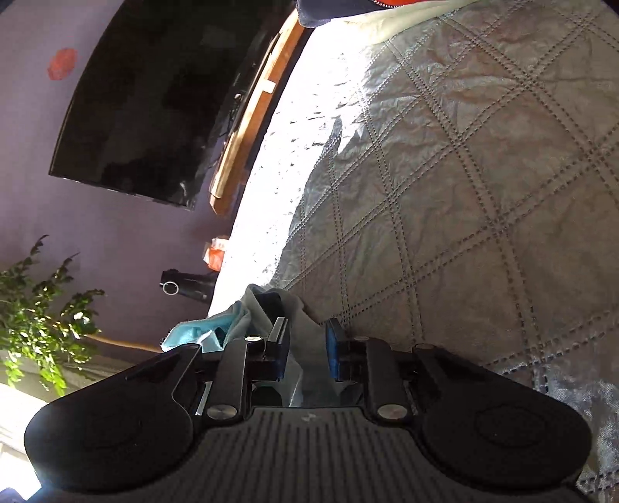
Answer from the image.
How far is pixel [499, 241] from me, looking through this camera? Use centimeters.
About 7.5 cm.
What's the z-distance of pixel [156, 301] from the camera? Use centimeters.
About 108.8 cm.
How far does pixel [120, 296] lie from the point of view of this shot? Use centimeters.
About 100.3 cm.
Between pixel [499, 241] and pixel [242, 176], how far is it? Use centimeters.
About 88.6 cm.
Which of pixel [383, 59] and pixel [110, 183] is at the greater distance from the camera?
Pixel [110, 183].
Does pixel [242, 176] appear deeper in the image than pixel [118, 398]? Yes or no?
Yes.
